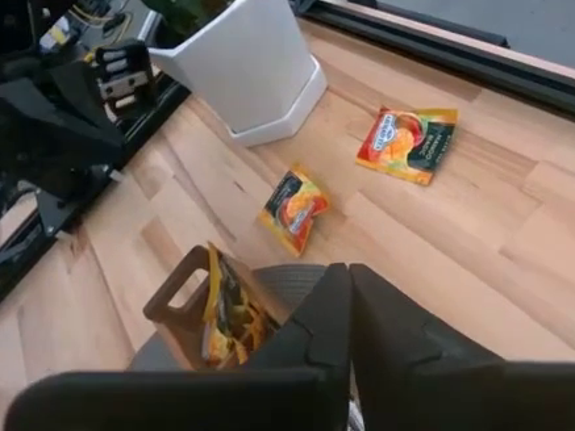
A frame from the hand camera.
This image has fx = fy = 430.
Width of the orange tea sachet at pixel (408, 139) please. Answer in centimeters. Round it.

7 centimeters

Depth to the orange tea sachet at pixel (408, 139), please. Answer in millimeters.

357 millimeters

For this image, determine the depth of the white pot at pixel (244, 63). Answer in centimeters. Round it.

37 centimeters

